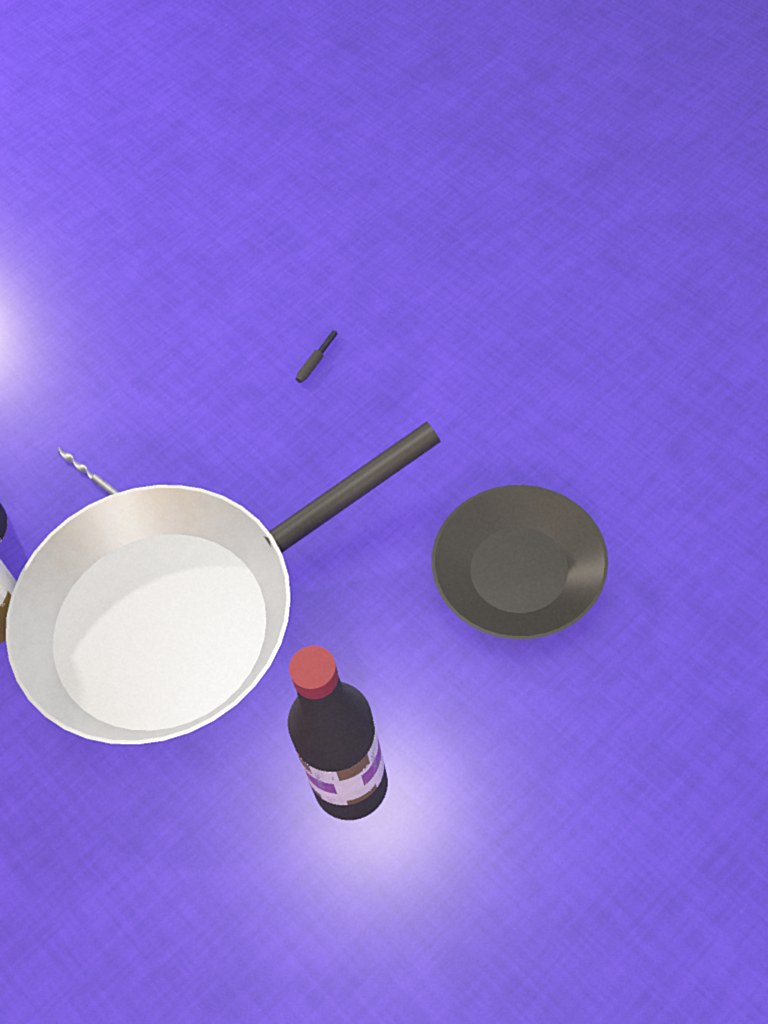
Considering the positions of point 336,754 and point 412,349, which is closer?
point 336,754

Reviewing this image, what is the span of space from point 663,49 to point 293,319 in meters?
0.540

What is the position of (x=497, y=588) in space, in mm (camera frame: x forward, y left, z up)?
(1077, -97, -65)

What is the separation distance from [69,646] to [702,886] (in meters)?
0.553

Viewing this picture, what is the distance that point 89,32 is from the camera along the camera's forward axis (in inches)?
59.23

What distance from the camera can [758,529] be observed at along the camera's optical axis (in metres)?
1.089

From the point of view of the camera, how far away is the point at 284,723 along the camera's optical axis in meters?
1.035

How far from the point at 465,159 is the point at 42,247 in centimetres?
45.9

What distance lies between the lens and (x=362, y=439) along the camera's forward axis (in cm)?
117.2

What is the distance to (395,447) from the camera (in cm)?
108.2

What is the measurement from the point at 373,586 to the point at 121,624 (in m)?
0.221

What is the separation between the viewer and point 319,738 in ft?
2.809

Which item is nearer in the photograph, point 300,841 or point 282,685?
point 300,841

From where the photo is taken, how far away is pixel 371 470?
42.44 inches

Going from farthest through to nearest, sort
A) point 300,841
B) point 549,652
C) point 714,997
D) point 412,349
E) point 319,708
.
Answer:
point 412,349 → point 549,652 → point 300,841 → point 714,997 → point 319,708

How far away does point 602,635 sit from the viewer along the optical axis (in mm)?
1051

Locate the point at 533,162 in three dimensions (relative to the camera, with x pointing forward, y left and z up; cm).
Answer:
(133.4, -15.9, 37.1)
